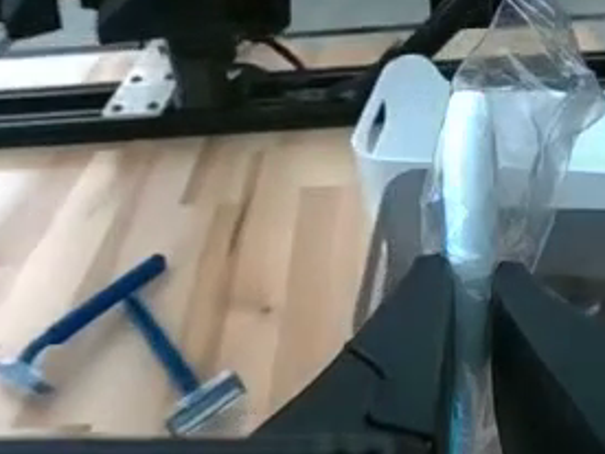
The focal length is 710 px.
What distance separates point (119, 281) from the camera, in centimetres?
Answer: 44.6 cm
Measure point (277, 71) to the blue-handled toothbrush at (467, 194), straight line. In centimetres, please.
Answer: 53.9 cm
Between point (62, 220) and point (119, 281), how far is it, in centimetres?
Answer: 10.9 cm
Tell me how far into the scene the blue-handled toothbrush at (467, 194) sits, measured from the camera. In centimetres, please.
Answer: 10.5 cm
